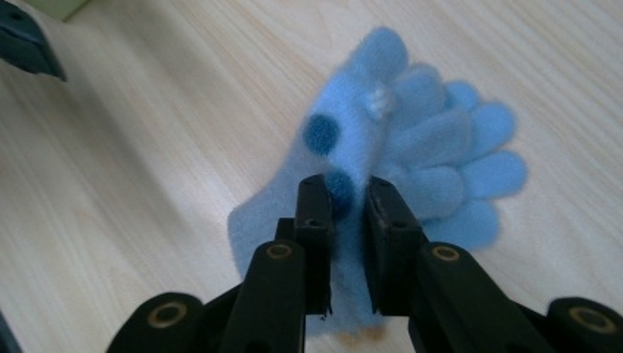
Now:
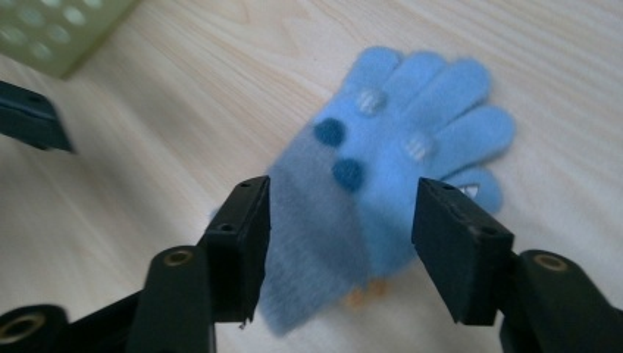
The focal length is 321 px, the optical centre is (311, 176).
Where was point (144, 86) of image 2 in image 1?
[159, 47]
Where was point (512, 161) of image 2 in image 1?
[523, 198]
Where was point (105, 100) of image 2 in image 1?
[113, 55]
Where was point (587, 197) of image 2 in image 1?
[582, 245]
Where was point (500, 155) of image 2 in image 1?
[513, 192]
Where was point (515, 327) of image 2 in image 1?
on the gripper
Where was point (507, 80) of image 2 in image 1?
[536, 118]
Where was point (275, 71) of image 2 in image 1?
[304, 60]
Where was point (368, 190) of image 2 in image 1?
moved
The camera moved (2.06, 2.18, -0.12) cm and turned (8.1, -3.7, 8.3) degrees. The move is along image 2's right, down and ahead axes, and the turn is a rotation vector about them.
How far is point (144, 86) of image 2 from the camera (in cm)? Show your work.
Match in image 1: (159, 47)
Lens distortion: small
Corrected for the turn = (159, 47) rotated by (-8.1, 3.7, -8.3) degrees = (176, 120)
Disparity in y = 120 - 86 = 34 px
Pixels from centre = 120 - 176 = -56 px
Depth = (focal length * move down - pixels from centre * move ahead) / disparity = (321 * 2.18 - (-56) * (-0.12)) / 34 = (699.78 - 6.72) / 34 = 693.06 / 34 = 20.4 cm
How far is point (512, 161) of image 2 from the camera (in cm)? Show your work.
Match in image 1: (523, 198)
Lens distortion: small
Corrected for the turn = (523, 198) rotated by (-8.1, 3.7, -8.3) degrees = (562, 212)
Disparity in y = 212 - 161 = 51 px
Pixels from centre = 212 - 176 = 36 px
Depth = (focal length * move down - pixels from centre * move ahead) / disparity = (321 * 2.18 - 36 * (-0.12)) / 51 = (699.78 - (-4.32)) / 51 = 704.1 / 51 = 13.8 cm
